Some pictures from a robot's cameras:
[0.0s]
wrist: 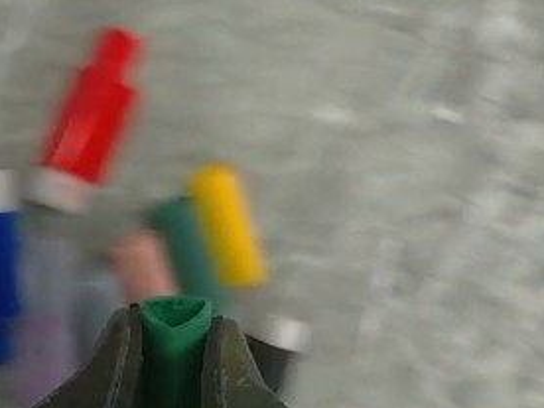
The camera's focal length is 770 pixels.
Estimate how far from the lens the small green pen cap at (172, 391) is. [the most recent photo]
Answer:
Roughly 5.1 in.
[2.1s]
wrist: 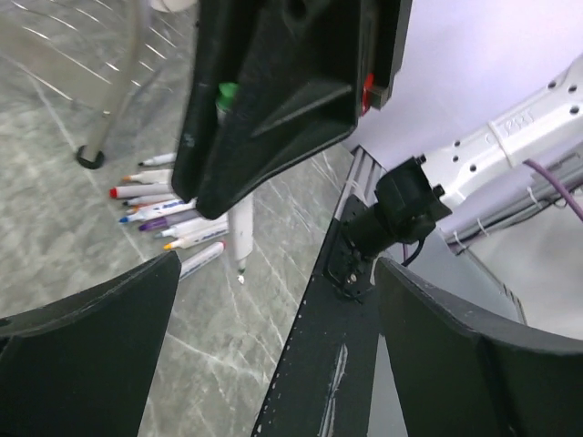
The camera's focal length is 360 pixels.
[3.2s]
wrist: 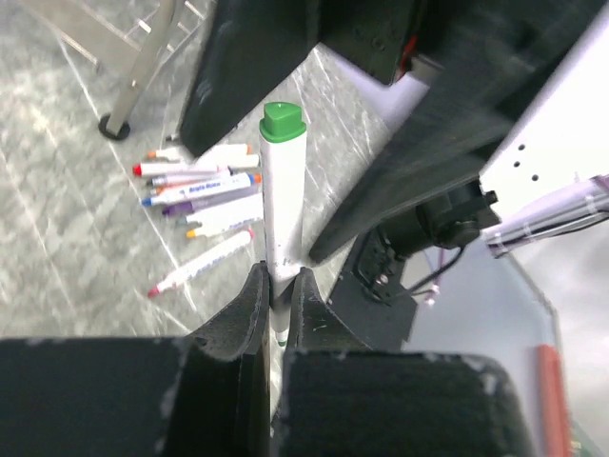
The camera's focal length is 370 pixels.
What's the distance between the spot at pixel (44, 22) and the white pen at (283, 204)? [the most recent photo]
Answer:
The distance is about 13.0 in.
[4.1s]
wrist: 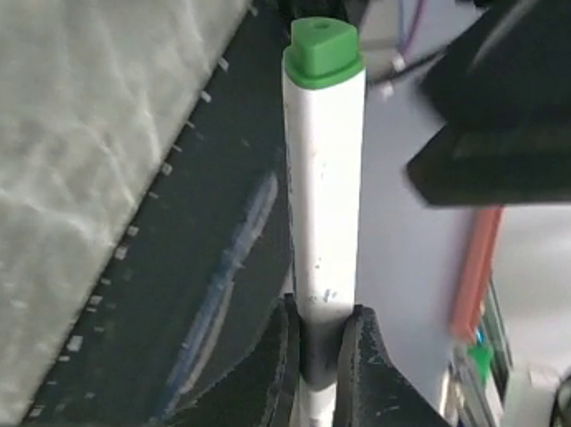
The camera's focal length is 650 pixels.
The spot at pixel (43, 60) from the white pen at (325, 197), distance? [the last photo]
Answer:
Best guess: 6.0 in.
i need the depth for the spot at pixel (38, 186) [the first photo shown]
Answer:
Roughly 6.5 in from the viewpoint.
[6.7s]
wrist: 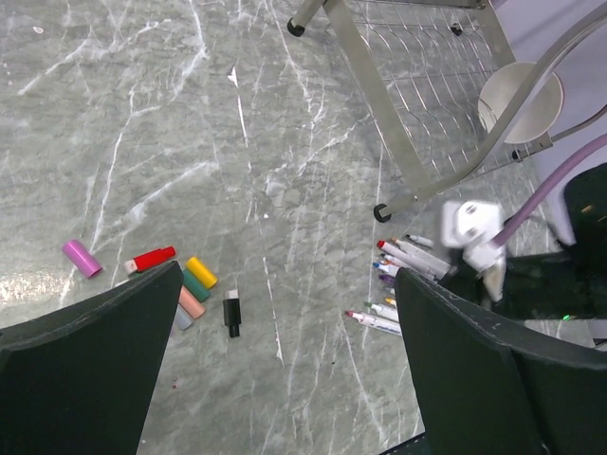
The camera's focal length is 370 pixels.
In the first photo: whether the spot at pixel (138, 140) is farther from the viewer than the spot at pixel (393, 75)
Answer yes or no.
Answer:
No
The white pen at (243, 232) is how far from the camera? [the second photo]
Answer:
Roughly 7.2 in.
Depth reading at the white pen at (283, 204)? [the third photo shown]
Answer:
Somewhere near 4.3 in.
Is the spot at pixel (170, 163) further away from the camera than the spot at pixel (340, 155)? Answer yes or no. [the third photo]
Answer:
No
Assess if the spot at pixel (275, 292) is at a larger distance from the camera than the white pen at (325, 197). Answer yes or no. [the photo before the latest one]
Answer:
Yes
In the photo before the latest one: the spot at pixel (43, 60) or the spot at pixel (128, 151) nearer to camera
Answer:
The spot at pixel (43, 60) is in front.
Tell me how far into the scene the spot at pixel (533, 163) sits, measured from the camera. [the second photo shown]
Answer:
Estimated at 18.3 in.
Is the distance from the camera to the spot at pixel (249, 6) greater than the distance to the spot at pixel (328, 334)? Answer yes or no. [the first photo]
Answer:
No
